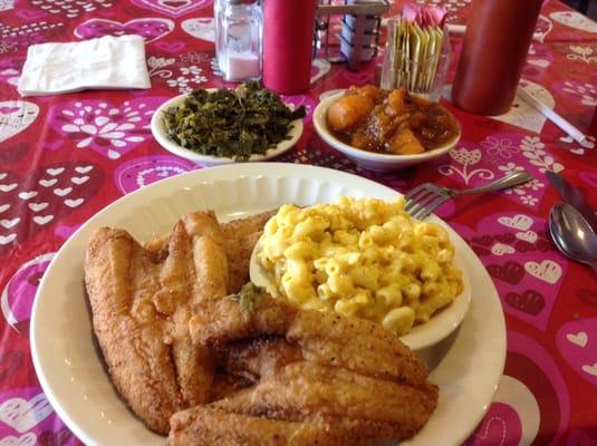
<question>How much distance lies between the collard greens at <231, 122> and the white paper napkin at <85, 66>, point to point?</question>
<answer>I get 205 millimetres.</answer>
<question>How long does the collard greens measure from end to end?</question>
<answer>My estimate is 117 millimetres.</answer>
<question>In this image, is the breaded fish fillet at <163, 308> narrower than 60 millimetres? (yes/no)</question>
<answer>no</answer>
